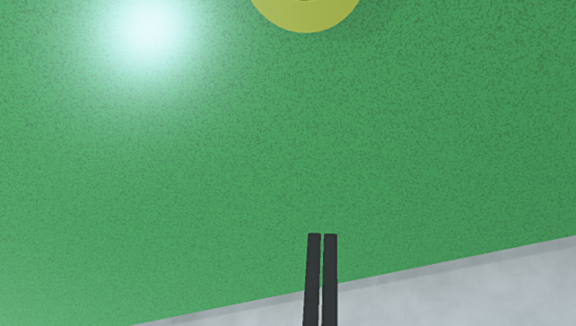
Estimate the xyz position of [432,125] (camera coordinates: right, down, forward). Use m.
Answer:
(0.117, -0.031, 0.297)

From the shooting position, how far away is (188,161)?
1.155 ft

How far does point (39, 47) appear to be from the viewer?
11.22 inches

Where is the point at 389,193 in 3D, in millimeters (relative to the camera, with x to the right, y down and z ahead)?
(99, 30, 357)

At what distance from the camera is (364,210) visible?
1.239 feet

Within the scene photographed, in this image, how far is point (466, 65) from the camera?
0.26 m

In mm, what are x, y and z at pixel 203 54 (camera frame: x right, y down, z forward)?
(-60, -78, 275)

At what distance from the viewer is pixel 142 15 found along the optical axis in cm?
26.0

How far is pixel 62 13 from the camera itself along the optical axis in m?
0.27

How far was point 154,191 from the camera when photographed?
0.39 metres

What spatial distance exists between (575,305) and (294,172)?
41.8 centimetres

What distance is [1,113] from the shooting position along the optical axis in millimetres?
334

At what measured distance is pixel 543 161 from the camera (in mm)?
311

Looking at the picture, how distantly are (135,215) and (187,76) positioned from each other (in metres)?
0.20
